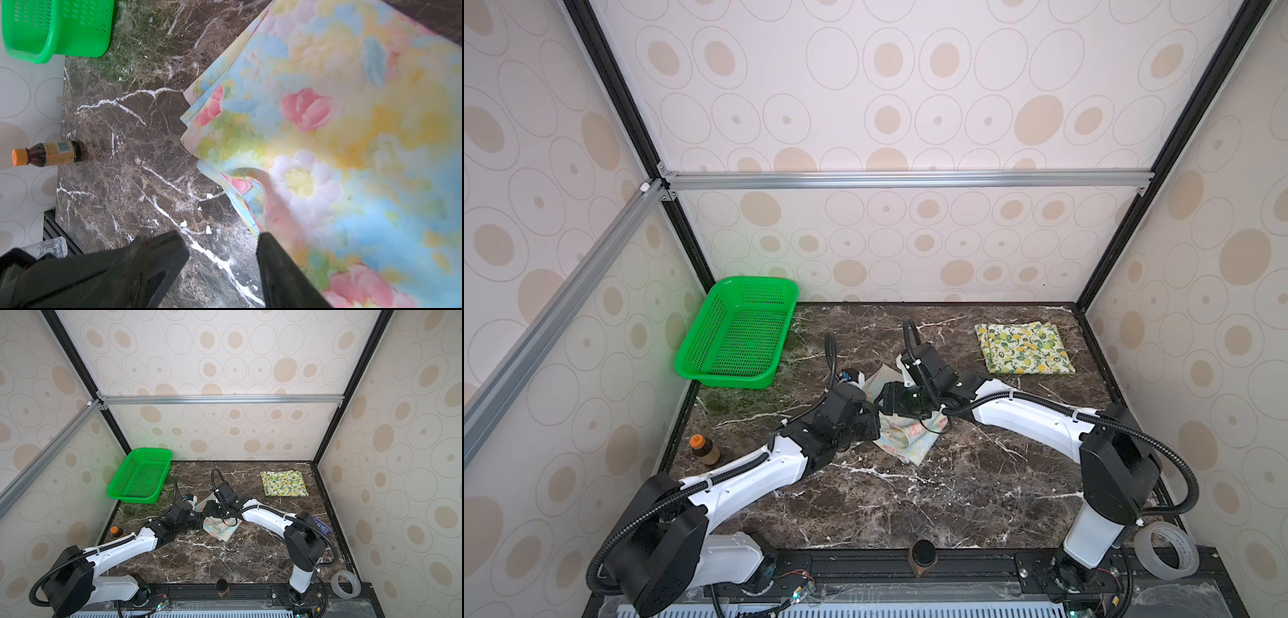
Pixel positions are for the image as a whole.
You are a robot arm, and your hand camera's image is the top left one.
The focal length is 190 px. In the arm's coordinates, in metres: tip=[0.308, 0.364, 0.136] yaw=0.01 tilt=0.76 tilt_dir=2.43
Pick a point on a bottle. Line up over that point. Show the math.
Bottle: pixel (47, 154)
Going straight down, the gripper lands at: (263, 196)
Error right in the picture ≈ -0.396 m
Error up in the picture ≈ 0.017 m
Picture right, in the arm's axes = (cos(yaw), sin(yaw)) = (cos(0.01), sin(0.01)) = (1.000, 0.010)
Picture up, in the arm's axes = (-sin(yaw), cos(yaw)) = (-0.010, 1.000)
Move = error right × picture right + error up × picture up = -0.396 × (1.000, 0.010) + 0.017 × (-0.010, 1.000) = (-0.396, 0.013) m
Goal = tip + move = (0.308, 0.364) + (-0.396, 0.013) = (-0.088, 0.377) m
Length of the move = √((-0.396)² + 0.013²) = 0.396 m
Lined up before the move (within 0.02 m)? 0.396 ≥ 0.02, so no
